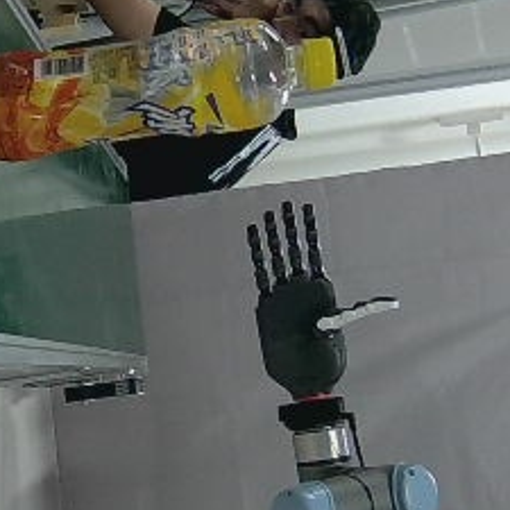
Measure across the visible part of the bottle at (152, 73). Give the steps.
Physical size ≈ 5.7 cm
Opposite edges: (148, 40), (161, 134)
Size in pixels = sqrt((161 - 148)^2 + (134 - 40)^2) = 95 px
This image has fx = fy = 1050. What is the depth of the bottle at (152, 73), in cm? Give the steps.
Depth = focal length * physical size / size in pixels = 1050 * 5.7 / 95 = 63.0 cm
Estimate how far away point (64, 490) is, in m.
1.752
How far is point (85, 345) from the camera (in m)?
0.955
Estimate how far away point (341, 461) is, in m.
1.346
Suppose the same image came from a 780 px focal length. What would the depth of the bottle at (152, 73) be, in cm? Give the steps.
Depth = focal length * physical size / size in pixels = 780 * 5.7 / 95 = 46.8 cm
